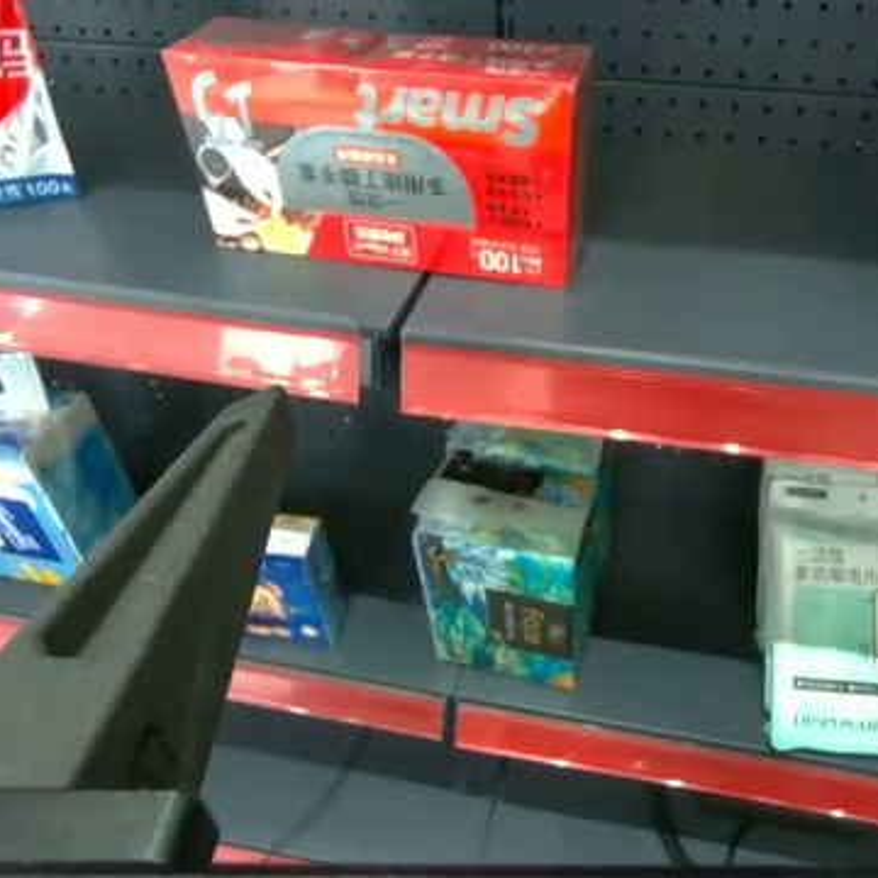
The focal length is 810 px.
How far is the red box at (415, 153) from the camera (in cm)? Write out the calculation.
Actual span ≈ 22.8 cm
Edge pixels: (189, 136), (581, 166)
Span in pixels = √((581 - 189)² + (166 - 136)²) = 393 px
Distance = focal length · actual span / span in pixels = 810 · 22.8 / 393 = 47.0 cm
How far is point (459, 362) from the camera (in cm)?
44.2
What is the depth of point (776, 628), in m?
0.696
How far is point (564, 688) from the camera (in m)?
0.715
